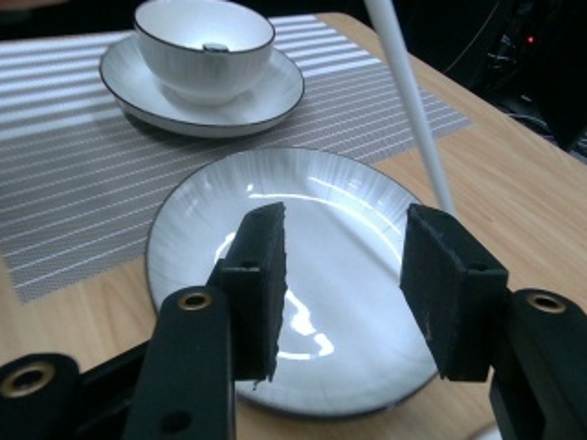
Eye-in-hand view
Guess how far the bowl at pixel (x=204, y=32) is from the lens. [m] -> 0.380
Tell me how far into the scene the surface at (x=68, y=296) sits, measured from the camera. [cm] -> 22.7
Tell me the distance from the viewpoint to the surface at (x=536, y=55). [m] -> 1.704
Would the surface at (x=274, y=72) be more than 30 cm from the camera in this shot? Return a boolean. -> True
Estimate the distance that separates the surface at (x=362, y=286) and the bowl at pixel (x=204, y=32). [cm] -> 28.6
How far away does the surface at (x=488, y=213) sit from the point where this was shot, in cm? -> 33.9
